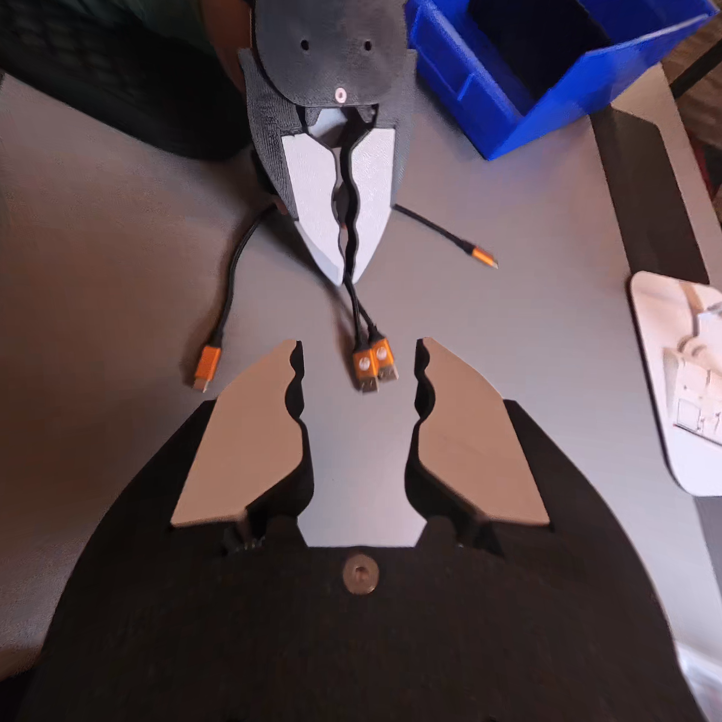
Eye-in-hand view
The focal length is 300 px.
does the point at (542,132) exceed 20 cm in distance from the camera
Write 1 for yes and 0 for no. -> 1
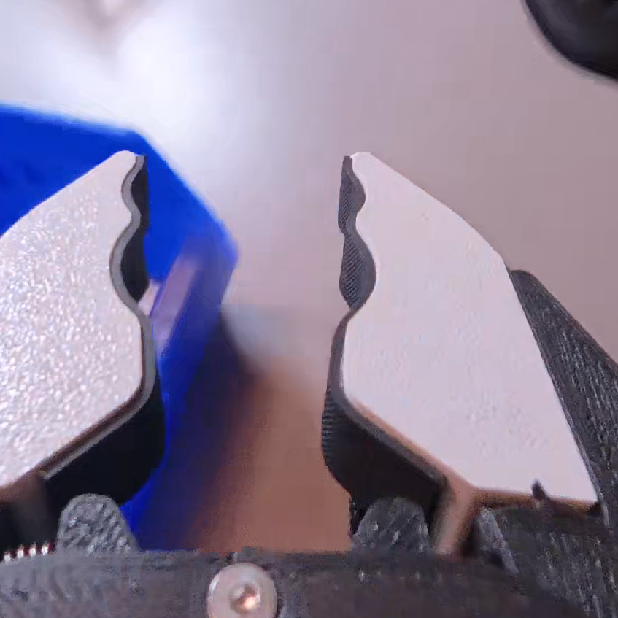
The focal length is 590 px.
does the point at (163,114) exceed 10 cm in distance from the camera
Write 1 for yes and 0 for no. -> 1
